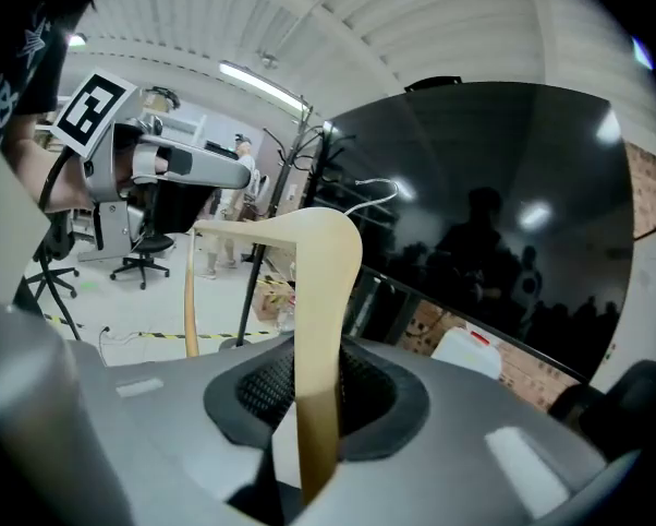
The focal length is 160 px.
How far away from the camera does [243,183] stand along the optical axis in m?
0.14

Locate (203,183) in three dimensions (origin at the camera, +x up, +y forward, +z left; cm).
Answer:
(6.7, 11.1, 10.6)

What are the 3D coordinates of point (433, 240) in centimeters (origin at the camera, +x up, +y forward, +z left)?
(5.5, 37.7, -26.6)

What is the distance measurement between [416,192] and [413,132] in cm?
21.5

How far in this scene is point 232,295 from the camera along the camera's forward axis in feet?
5.48

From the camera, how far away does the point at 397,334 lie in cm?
51.9

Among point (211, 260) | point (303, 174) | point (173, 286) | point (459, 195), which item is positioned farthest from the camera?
point (303, 174)

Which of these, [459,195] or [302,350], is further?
[459,195]

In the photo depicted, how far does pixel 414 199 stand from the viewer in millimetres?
415

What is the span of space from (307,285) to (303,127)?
3.175 feet

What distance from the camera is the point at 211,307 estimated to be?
135.1 centimetres

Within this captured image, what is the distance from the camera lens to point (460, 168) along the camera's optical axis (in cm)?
32.0

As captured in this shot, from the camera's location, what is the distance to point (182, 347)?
80.8 centimetres

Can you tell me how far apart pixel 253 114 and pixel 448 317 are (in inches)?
138.11

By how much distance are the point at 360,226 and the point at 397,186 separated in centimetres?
17.6

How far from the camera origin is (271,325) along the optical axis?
57.43 inches

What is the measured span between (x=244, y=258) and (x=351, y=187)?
253.9cm

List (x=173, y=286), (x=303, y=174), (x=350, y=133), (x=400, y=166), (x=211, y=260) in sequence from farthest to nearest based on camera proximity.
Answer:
(x=303, y=174), (x=211, y=260), (x=173, y=286), (x=350, y=133), (x=400, y=166)

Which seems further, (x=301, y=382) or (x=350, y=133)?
(x=350, y=133)

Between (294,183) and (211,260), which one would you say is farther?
(294,183)

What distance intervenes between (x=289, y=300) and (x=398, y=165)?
1408mm

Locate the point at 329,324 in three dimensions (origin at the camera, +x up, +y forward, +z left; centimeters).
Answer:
(-3.8, 9.8, -0.1)

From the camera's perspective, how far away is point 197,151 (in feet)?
0.31
